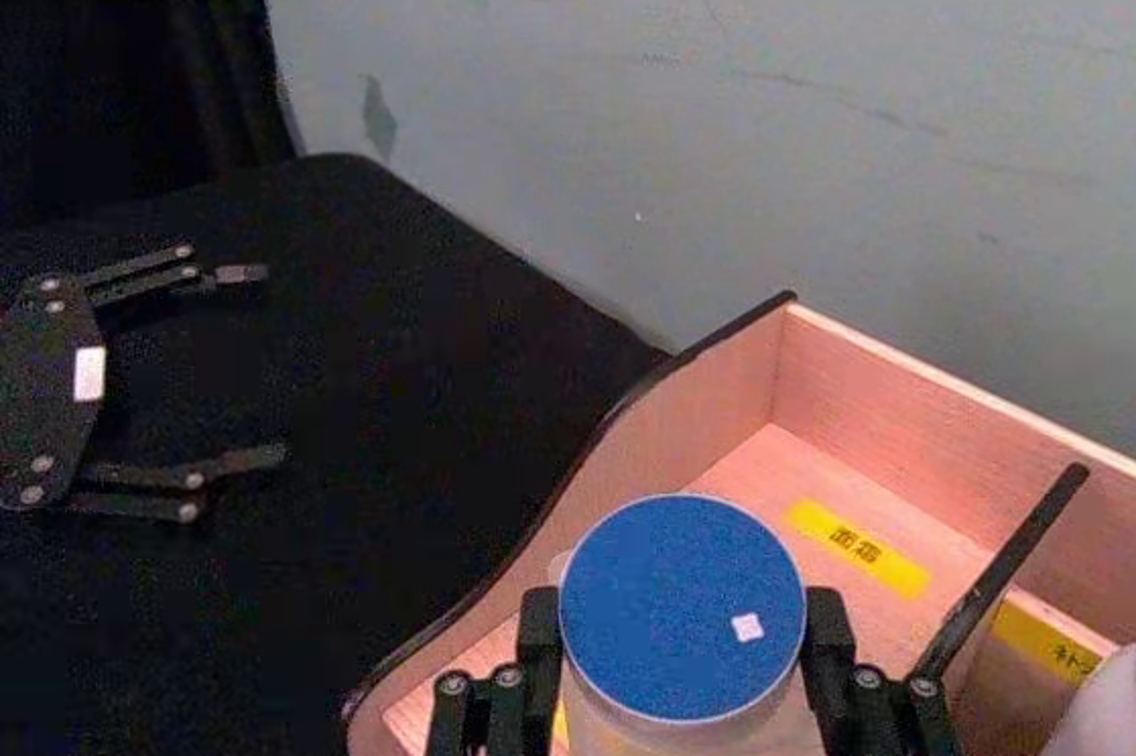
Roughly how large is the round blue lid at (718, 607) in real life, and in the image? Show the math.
Actual size ≈ 4.5 cm
Opposite edges: (559, 607), (805, 607)
Apparent size = 805 - 559 = 246 px
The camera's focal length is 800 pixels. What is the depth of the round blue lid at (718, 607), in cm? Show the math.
Distance from the camera = focal length * actual size / apparent size = 800 * 4.5 / 246 = 14.6 cm
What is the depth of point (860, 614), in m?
0.242
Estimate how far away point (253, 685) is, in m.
0.315
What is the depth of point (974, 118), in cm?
29.0
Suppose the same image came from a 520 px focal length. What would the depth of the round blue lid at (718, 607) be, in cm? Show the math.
Distance from the camera = focal length * actual size / apparent size = 520 * 4.5 / 246 = 9.5 cm
